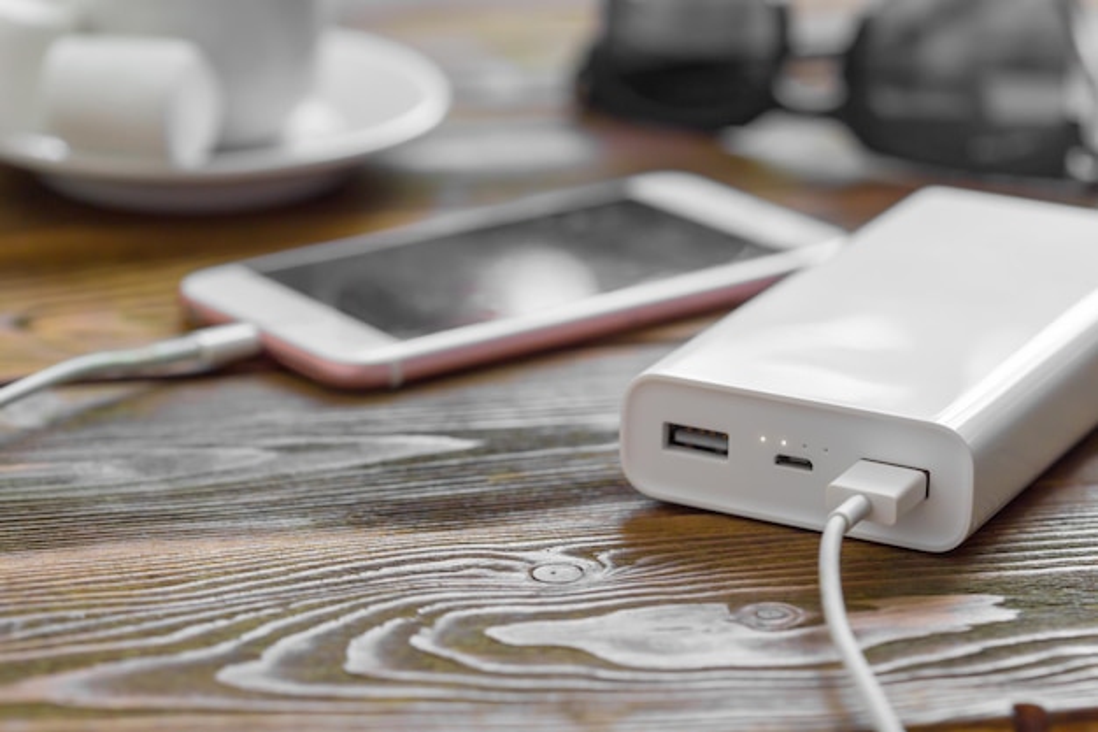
the cable connector plug near 879,490 distance from lens - 46.0 cm
far object the usb port near 695,439 vs the pink smartphone near 507,278 - the pink smartphone
the phone screen near 514,267 depth - 59.4 cm
